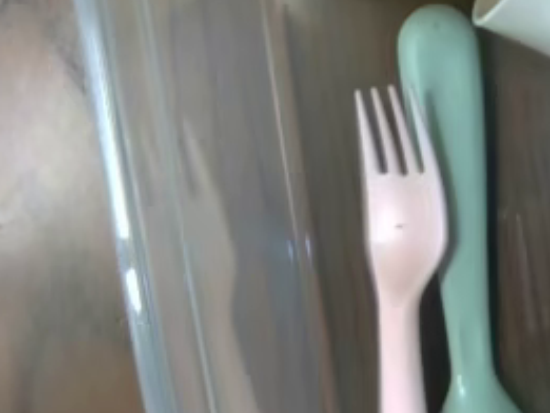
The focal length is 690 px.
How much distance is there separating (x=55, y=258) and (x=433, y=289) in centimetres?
11.4

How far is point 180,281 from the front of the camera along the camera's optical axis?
21.2 centimetres

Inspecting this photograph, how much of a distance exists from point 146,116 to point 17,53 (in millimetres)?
42

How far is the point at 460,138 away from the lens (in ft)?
0.606

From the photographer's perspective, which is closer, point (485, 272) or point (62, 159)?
point (485, 272)

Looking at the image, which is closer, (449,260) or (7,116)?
(449,260)

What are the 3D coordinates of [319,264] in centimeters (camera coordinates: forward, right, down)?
(20.4, 1.4, 1.7)

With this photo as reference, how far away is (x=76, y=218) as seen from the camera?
0.217 metres

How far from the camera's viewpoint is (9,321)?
22.3cm

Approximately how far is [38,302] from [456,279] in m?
0.127

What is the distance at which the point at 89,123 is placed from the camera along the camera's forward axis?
21.4 centimetres

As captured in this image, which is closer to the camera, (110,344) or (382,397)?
(382,397)

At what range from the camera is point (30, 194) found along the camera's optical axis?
8.61 inches

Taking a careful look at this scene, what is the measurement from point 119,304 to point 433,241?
0.321 ft

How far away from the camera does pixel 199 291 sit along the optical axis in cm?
21.2

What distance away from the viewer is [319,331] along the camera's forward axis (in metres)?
0.206

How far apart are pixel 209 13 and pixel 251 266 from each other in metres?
0.074

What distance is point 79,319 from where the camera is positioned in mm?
219

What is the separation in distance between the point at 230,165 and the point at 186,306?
0.045 meters

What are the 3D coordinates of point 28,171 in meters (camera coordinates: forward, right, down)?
(0.218, -0.072, -0.010)

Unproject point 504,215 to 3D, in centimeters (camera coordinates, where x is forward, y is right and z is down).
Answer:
(19.3, 6.7, 0.3)
